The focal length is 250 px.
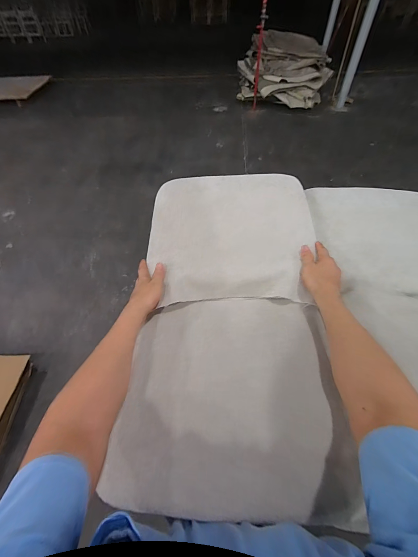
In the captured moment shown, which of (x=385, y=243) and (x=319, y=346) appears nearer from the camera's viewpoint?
(x=319, y=346)

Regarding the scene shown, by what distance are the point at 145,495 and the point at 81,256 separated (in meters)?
2.14

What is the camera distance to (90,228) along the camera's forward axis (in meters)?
2.40

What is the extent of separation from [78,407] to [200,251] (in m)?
0.40

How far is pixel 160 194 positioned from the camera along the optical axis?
2.461 feet

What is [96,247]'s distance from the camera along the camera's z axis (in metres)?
2.26

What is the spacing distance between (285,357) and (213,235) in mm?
338

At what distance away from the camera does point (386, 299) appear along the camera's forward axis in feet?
1.92

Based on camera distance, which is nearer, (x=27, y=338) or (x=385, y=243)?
(x=385, y=243)

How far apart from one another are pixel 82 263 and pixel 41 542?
84.79 inches

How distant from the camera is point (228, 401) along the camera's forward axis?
452 mm

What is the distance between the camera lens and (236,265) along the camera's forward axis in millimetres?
602

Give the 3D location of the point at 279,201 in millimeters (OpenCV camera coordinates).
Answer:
(188, -204, 674)

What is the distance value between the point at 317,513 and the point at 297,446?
8.1 centimetres

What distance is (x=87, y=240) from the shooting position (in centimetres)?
231.0

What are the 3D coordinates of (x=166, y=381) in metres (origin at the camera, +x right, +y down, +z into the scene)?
(-0.081, 0.198, 0.485)

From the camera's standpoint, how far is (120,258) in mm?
2094

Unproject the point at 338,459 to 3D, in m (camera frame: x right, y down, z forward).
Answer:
(0.196, 0.275, 0.384)

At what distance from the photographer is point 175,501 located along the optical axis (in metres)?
0.38

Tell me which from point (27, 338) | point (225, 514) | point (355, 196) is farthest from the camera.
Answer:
point (27, 338)

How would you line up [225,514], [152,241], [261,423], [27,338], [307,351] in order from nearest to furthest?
[225,514], [261,423], [307,351], [152,241], [27,338]

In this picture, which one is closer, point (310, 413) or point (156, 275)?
point (310, 413)
